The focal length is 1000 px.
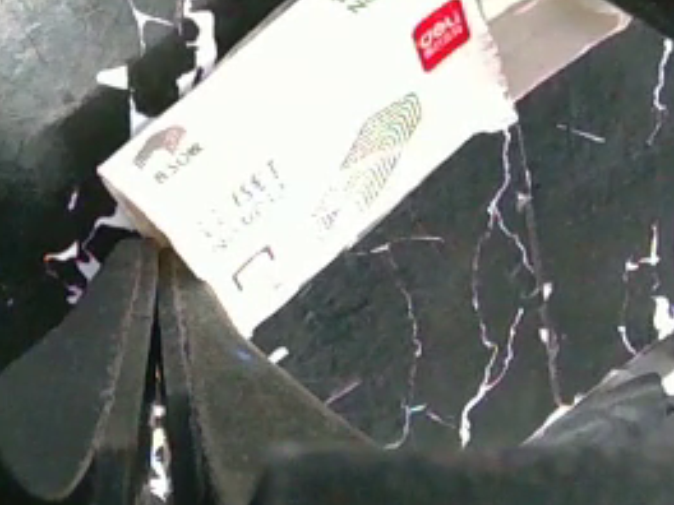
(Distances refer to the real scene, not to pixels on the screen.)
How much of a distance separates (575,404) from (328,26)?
0.448 feet

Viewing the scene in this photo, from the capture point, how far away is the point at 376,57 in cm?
13.1

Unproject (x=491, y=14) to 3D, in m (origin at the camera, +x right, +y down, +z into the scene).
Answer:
(0.024, -0.037, 0.159)

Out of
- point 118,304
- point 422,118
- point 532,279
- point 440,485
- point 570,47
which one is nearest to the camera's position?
point 440,485

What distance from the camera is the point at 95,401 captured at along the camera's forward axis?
0.09 meters

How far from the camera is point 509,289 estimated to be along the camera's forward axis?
0.21 metres

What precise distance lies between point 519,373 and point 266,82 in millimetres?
113

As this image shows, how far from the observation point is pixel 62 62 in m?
0.13

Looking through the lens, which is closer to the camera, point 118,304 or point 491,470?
point 491,470

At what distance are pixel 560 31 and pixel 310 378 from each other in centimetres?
7.3

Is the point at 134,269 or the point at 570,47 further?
the point at 570,47

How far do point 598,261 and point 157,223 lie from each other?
12.1cm

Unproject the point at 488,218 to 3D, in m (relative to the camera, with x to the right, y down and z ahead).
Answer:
(0.028, -0.007, 0.193)

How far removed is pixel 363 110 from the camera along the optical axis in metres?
0.13

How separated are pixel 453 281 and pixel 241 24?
0.07 meters

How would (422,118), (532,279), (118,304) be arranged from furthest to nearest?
(532,279) > (422,118) > (118,304)

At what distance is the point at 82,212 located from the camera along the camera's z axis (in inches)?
5.51

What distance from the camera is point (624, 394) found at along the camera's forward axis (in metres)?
0.25

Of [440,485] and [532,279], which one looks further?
[532,279]

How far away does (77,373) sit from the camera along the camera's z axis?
9.3 centimetres

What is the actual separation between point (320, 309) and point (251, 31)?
5.4 centimetres

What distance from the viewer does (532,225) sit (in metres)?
0.20

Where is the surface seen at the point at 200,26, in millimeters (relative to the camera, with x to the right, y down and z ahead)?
(-19, -32, 138)
